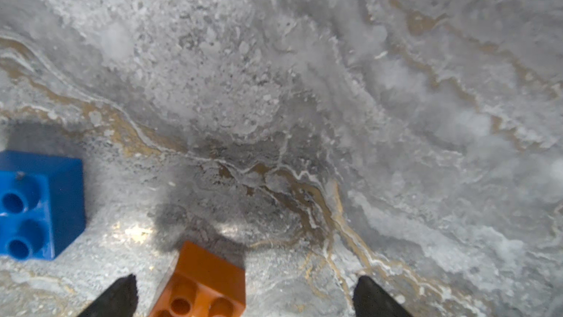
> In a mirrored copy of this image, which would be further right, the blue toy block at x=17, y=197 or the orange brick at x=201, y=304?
The blue toy block
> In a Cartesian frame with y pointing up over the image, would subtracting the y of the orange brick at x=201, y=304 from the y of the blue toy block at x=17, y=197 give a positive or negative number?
Positive
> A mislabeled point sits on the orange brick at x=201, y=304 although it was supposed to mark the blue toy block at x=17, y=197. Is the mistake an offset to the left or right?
Right
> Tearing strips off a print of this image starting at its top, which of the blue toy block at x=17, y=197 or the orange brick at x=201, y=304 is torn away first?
The blue toy block
